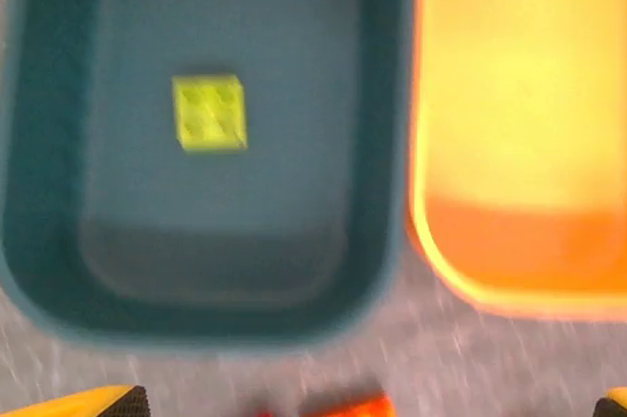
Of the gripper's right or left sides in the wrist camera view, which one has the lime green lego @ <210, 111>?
left
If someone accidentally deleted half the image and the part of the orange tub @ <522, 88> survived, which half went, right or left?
left
